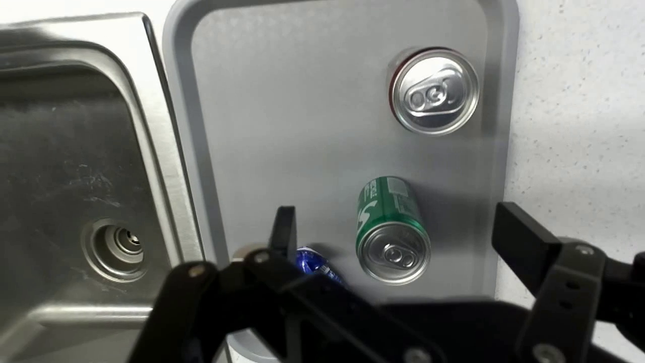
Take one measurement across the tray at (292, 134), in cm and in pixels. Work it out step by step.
Physical span: about 30.4 cm
Edges: (183, 151), (507, 151)
Span in the image = 507 - 183 = 324 px
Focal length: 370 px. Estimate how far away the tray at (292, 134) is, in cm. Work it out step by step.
Distance from the camera = focal length * physical span / span in the image = 370 * 30.4 / 324 = 34.7 cm
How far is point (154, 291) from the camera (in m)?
0.61
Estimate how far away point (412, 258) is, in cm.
27.1
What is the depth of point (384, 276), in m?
0.28
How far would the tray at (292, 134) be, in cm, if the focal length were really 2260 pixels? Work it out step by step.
Distance from the camera = focal length * physical span / span in the image = 2260 * 30.4 / 324 = 212.0 cm
